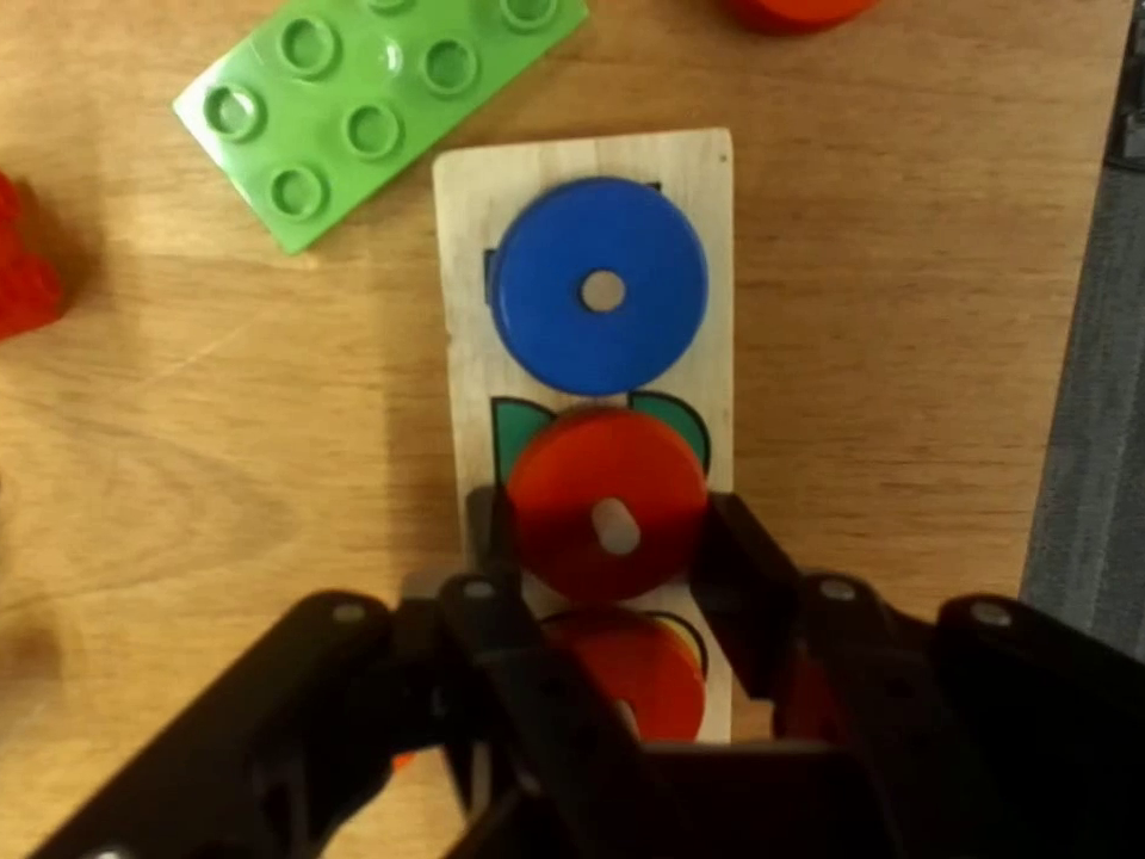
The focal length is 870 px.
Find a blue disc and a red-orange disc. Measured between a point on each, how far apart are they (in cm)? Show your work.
Blue disc: pixel (601, 224), depth ≈ 14.7 cm
Red-orange disc: pixel (606, 457), depth ≈ 15.4 cm
Gap across the image ≈ 3.9 cm
Depth gap = 15.4 - 14.7 = 0.7 cm
Total distance = √(gap across the image² + depth gap²) = √(3.9² + 0.7²) = 4.0 cm
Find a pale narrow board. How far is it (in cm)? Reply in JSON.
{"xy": [489, 180], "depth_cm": 15.7}
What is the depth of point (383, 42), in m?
0.151
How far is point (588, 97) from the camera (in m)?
0.164
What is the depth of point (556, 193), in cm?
14.8
